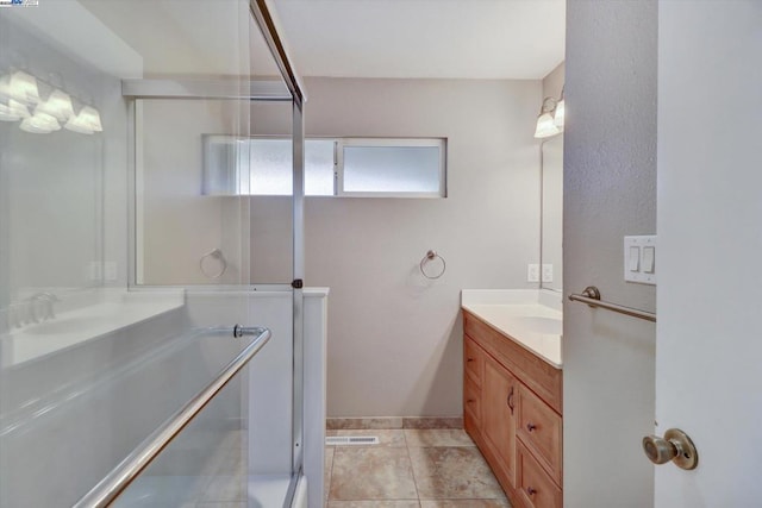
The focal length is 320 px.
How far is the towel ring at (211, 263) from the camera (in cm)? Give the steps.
Endpoints: (214, 249), (214, 279)
Real span ~ 9.8 cm
Apparent span = 279 - 249 = 30 px
Distance from the camera = focal length * real span / apparent span = 320 * 9.8 / 30 = 104.5 cm
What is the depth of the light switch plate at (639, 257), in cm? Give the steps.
Endpoints: (640, 235), (640, 283)
Real span ~ 12.7 cm
Apparent span = 283 - 235 = 48 px
Distance from the camera = focal length * real span / apparent span = 320 * 12.7 / 48 = 84.7 cm
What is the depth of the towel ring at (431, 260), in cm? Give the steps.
Endpoints: (440, 255), (424, 277)
Real span ~ 20.1 cm
Apparent span = sqrt((440 - 424)**2 + (277 - 255)**2) = 27 px
Distance from the camera = focal length * real span / apparent span = 320 * 20.1 / 27 = 238.2 cm
